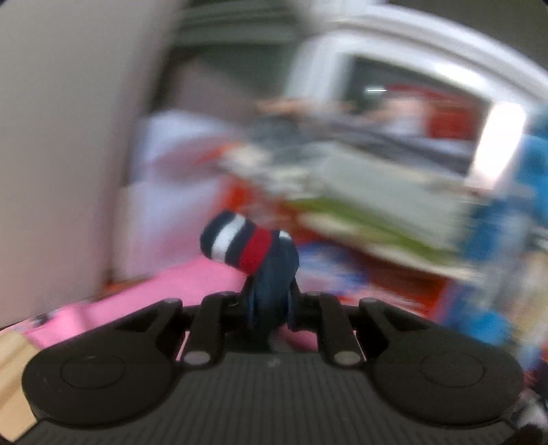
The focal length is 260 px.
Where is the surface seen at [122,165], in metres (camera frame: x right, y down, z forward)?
(-0.165, -0.061, 0.241)

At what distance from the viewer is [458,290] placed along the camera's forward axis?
29.6cm

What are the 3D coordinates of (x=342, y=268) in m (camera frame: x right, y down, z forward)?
(0.096, 0.066, 0.344)

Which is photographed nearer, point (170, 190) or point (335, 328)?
point (335, 328)

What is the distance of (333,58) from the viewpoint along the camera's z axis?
52.2 centimetres

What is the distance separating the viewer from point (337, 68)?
0.53 meters

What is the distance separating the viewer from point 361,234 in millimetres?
258

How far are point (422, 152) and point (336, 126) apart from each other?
115mm

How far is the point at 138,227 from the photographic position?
0.28 meters

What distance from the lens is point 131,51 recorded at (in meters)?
0.18

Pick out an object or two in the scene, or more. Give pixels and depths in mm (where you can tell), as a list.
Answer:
- pink bed cover [192,284]: 291 mm
- navy sleeve [274,284]

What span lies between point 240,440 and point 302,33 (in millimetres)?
641

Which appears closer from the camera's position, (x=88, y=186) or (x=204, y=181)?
(x=88, y=186)

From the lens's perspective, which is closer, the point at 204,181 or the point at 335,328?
the point at 335,328

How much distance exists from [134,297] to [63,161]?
0.15 m

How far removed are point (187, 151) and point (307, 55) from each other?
15.84 inches

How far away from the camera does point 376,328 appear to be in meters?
0.07

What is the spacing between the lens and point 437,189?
248 mm
